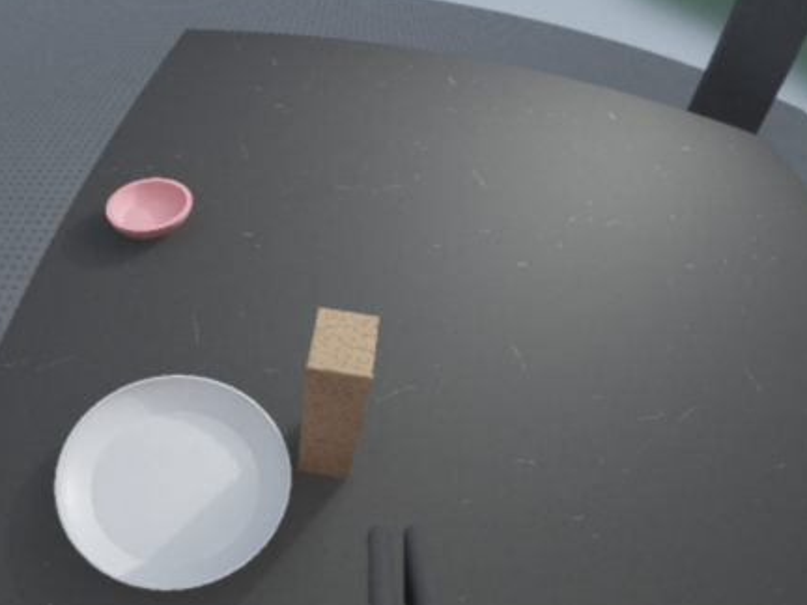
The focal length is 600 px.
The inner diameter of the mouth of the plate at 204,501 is 16.0 centimetres.
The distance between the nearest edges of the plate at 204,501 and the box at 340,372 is 0.7 centimetres.
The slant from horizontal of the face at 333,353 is 0 degrees.
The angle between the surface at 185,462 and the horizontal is 0 degrees.
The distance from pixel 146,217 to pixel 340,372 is 34.5 centimetres.
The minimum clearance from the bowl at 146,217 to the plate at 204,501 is 17.1 centimetres.
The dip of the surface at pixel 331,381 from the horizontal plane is 89 degrees.
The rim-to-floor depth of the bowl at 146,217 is 1.8 centimetres.
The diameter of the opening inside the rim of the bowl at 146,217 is 7.7 centimetres.
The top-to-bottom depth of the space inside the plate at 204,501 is 1.6 centimetres.
